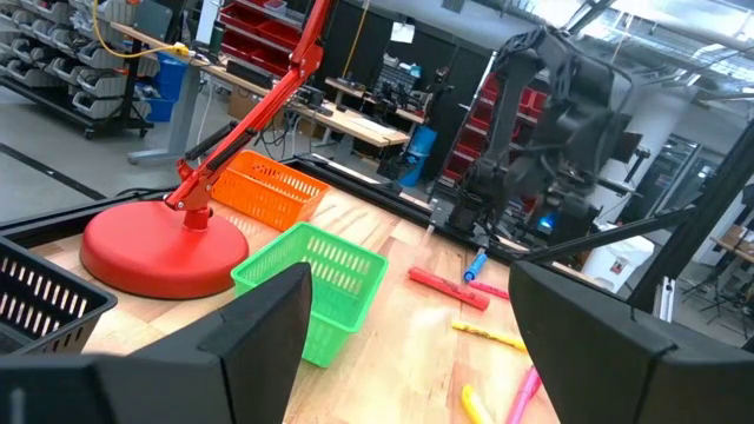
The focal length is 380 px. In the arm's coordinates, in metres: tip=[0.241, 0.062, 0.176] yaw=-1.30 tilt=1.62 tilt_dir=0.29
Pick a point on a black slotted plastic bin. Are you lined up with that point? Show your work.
Black slotted plastic bin: pixel (53, 305)
Spot straight below the gripper: below the picture
Error right in the picture ≈ -0.180 m
Error up in the picture ≈ 0.121 m
Picture right, in the arm's axes = (cos(yaw), sin(yaw)) = (cos(-1.30), sin(-1.30)) = (0.267, -0.964)
Picture up, in the arm's axes = (-sin(yaw), cos(yaw)) = (0.964, 0.267)
Move = error right × picture right + error up × picture up = -0.180 × (0.267, -0.964) + 0.121 × (0.964, 0.267) = (0.069, 0.206) m
New position = tip + move = (0.241, 0.062) + (0.069, 0.206) = (0.310, 0.268) m
Distance to move = √(0.069² + 0.206²) = 0.217 m
Lined up (within 0.02 m)? 0.217 ≥ 0.02, so no
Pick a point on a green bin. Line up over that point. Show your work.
Green bin: pixel (349, 269)
Spot straight below the gripper: below the picture
Error right in the picture ≈ 0.007 m
Error up in the picture ≈ 0.304 m
Picture right, in the arm's axes = (cos(yaw), sin(yaw)) = (cos(-1.30), sin(-1.30)) = (0.267, -0.964)
Picture up, in the arm's axes = (-sin(yaw), cos(yaw)) = (0.964, 0.267)
Move = error right × picture right + error up × picture up = 0.007 × (0.267, -0.964) + 0.304 × (0.964, 0.267) = (0.295, 0.074) m
New position = tip + move = (0.241, 0.062) + (0.295, 0.074) = (0.536, 0.136) m
Distance to move = √(0.295² + 0.074²) = 0.304 m
Already lined up (within 0.02 m)? 0.304 ≥ 0.02, so no
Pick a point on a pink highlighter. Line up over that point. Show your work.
Pink highlighter: pixel (530, 384)
Spot straight below the gripper: below the picture
Error right in the picture ≈ 0.233 m
Error up in the picture ≈ 0.244 m
Picture right, in the arm's axes = (cos(yaw), sin(yaw)) = (cos(-1.30), sin(-1.30)) = (0.267, -0.964)
Picture up, in the arm's axes = (-sin(yaw), cos(yaw)) = (0.964, 0.267)
Move = error right × picture right + error up × picture up = 0.233 × (0.267, -0.964) + 0.244 × (0.964, 0.267) = (0.297, -0.159) m
New position = tip + move = (0.241, 0.062) + (0.297, -0.159) = (0.538, -0.097) m
Distance to move = √(0.297² + (-0.159)²) = 0.337 m
Already lined up (within 0.02 m)? 0.337 ≥ 0.02, so no
